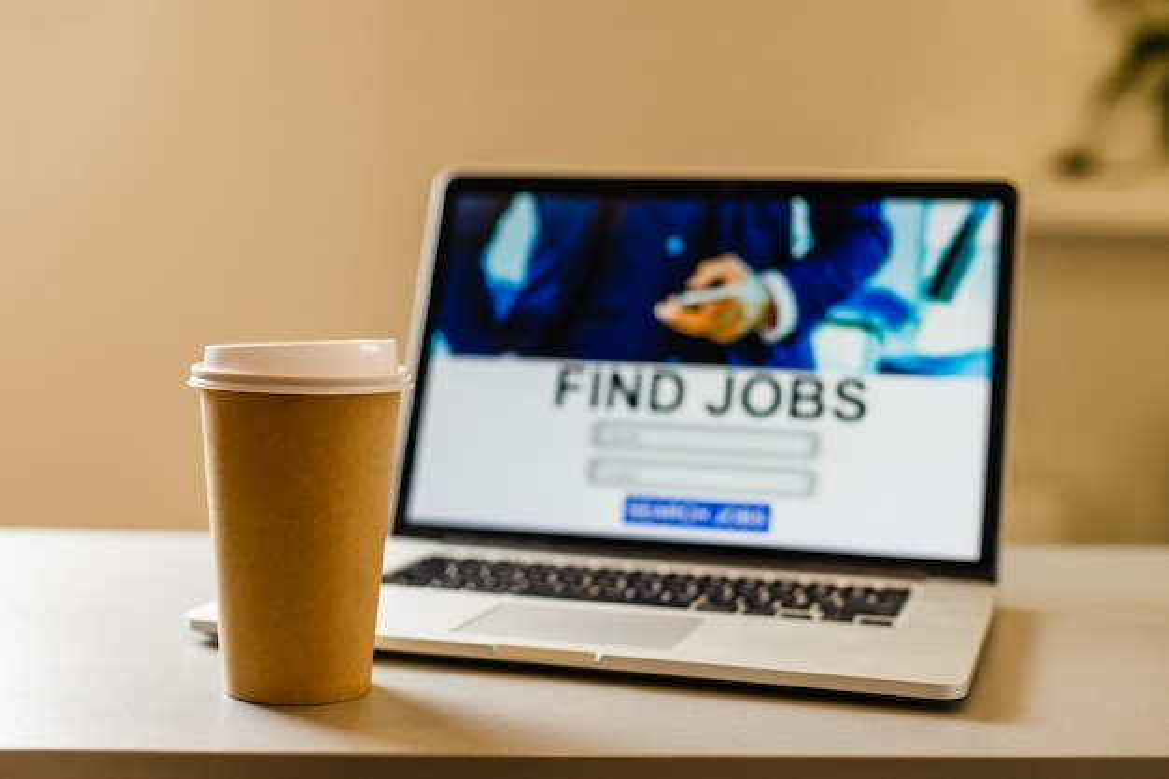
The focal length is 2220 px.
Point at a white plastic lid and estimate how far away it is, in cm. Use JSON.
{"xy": [303, 367], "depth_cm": 85.6}
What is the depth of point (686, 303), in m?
1.185
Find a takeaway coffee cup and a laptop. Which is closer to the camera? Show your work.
Takeaway coffee cup: pixel (297, 509), depth ≈ 85.9 cm
Laptop: pixel (706, 428), depth ≈ 116.2 cm
Comparison: 85.9 < 116.2
Closer: takeaway coffee cup
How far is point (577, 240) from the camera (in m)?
1.210
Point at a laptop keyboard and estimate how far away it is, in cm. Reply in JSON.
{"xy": [665, 591], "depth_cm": 103.4}
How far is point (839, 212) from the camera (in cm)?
117.4
